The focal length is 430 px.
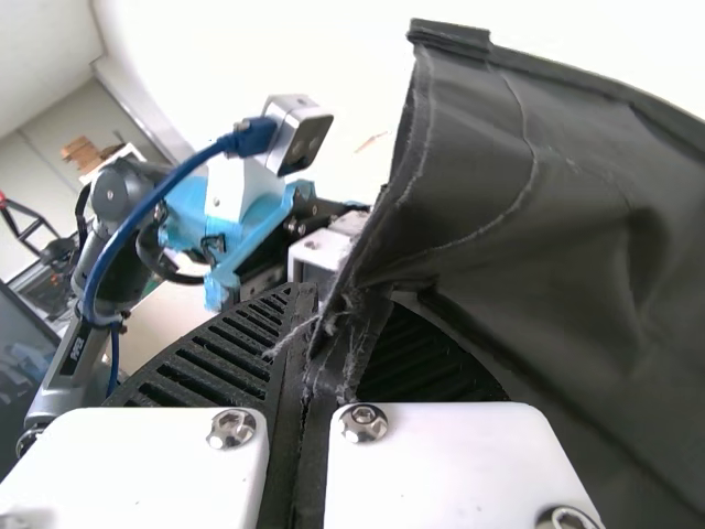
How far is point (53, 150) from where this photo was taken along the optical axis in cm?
344.1

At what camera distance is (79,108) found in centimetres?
340.7

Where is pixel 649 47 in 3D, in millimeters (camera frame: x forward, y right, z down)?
(441, 305, -222)

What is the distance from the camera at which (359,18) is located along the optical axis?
0.868 m

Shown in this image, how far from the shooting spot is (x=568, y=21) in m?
0.506

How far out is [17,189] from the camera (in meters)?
3.435

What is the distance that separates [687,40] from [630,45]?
0.177 ft

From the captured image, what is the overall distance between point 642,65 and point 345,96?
68.9 cm

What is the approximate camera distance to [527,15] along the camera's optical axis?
555 mm

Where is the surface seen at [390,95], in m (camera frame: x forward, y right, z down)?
(0.894, 0.077, -0.349)

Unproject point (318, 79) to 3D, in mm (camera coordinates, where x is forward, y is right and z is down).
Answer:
(1089, -87, -464)

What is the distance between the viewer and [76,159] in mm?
3449

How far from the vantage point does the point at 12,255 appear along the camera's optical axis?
341.0 centimetres

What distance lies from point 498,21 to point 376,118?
0.403m

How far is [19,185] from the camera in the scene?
3.436 meters
